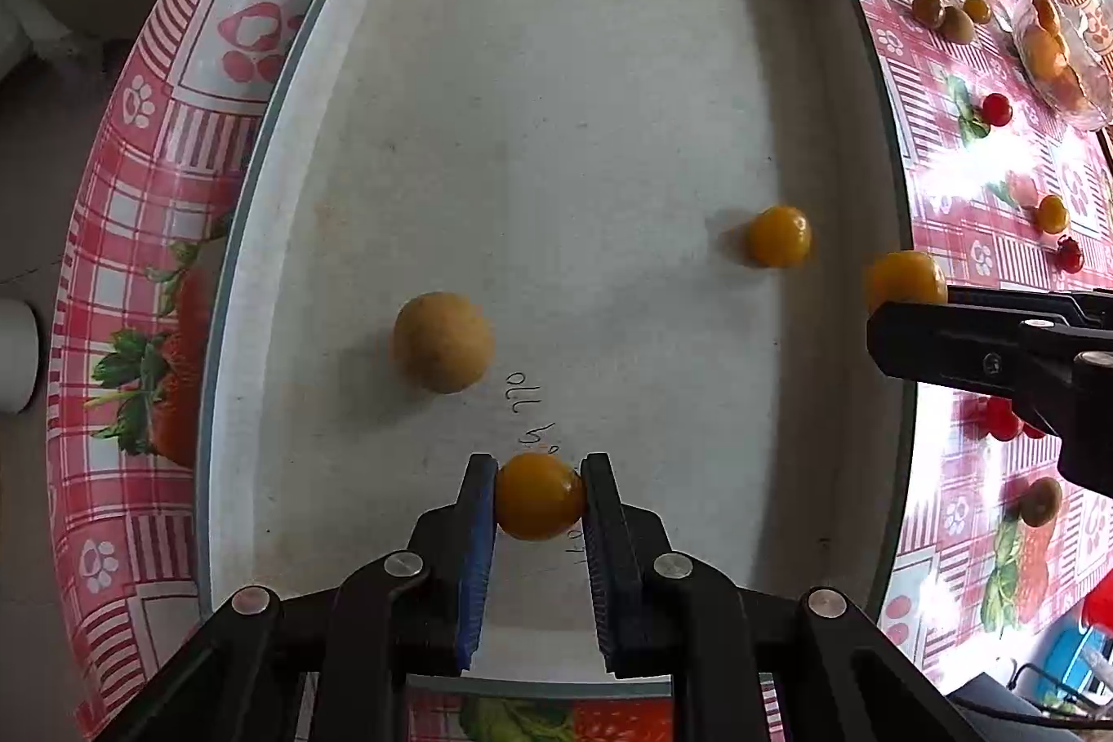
(1) How wide is the pale round fruit, for grasping purposes? Answer in a sentence.
Solution: A grasp on the pale round fruit requires a jaw opening of about 1.1 in.
(2) Which of these two is further from the camera: the white tray, the yellow cherry tomato? Answer in a sentence.
Solution: Between the white tray and the yellow cherry tomato, the more distant from the lens is the white tray.
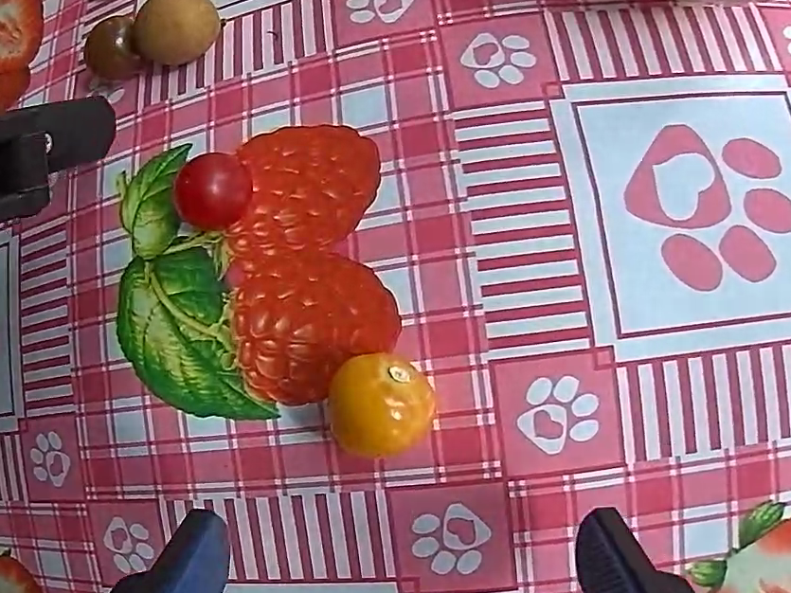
(3) How wide is the yellow tomato @ 383,404, for grasping purposes? Answer in a sentence.
Solution: A grasp on the yellow tomato @ 383,404 requires a jaw opening of about 1.0 in.
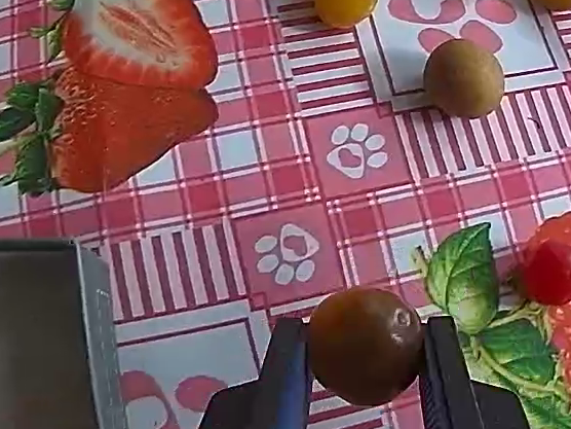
(4) How wide is the round brownish-green tomato, for grasping purposes? Answer in a sentence.
Solution: A grasp on the round brownish-green tomato requires a jaw opening of about 0.8 in.
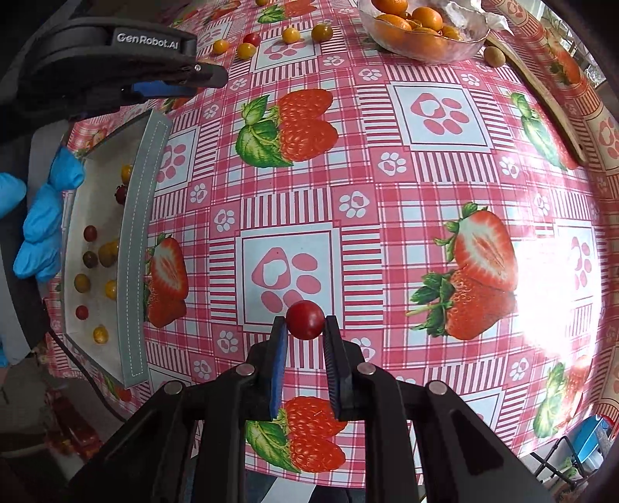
(5) How wide is the red cherry tomato, for grasping purposes? Answer in a sentence.
Solution: A grasp on the red cherry tomato requires a jaw opening of about 0.8 in.
